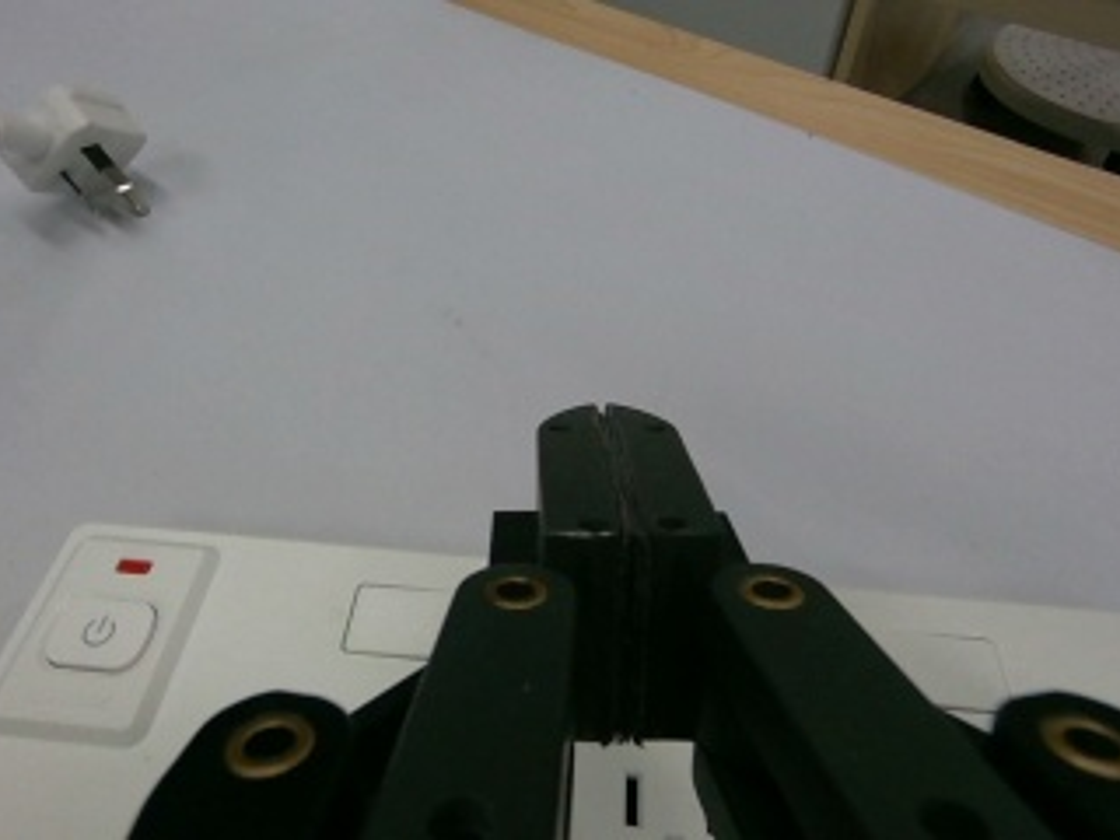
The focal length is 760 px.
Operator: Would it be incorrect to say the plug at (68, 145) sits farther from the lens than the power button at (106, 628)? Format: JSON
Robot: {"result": "no"}
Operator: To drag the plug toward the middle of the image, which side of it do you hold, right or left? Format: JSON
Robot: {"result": "right"}
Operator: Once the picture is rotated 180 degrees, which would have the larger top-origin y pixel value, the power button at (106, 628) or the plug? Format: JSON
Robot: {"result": "the plug"}
